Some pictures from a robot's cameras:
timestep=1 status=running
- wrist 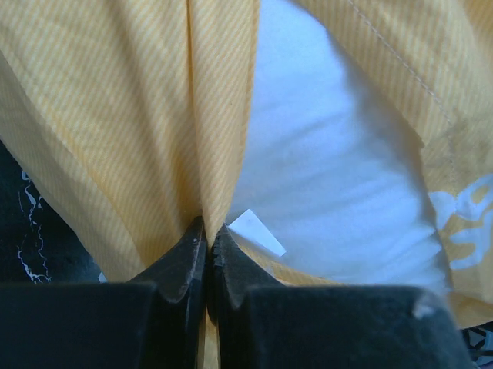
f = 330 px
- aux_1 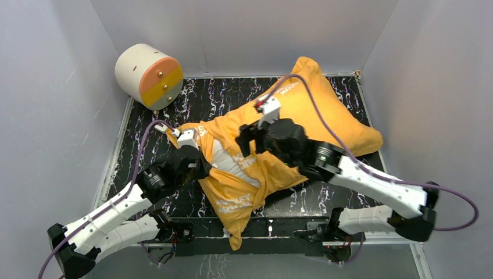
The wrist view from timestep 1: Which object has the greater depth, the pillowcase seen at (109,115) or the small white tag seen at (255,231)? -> small white tag
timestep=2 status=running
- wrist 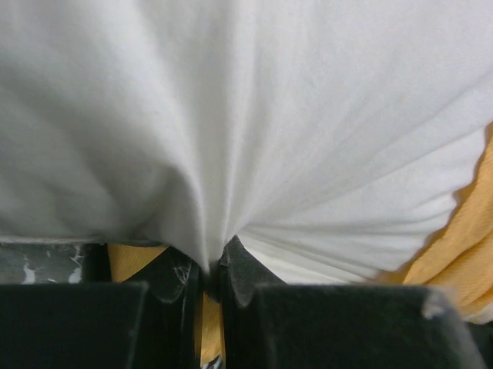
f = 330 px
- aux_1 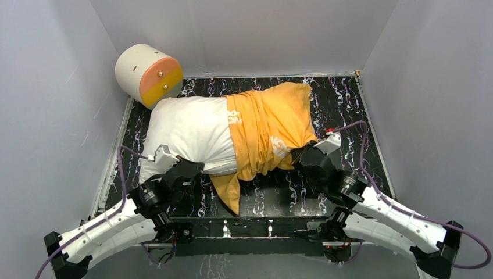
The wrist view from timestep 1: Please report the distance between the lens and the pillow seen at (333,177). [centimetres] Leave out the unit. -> 13.7
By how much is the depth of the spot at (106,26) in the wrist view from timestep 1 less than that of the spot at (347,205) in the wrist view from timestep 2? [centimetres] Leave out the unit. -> 4.4
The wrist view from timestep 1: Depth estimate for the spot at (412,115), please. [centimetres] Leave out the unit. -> 12.6
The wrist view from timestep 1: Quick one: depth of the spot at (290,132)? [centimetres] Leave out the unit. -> 12.6
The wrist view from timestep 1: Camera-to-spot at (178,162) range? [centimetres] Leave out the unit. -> 11.9
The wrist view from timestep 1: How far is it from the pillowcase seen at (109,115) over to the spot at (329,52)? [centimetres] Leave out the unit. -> 8.1
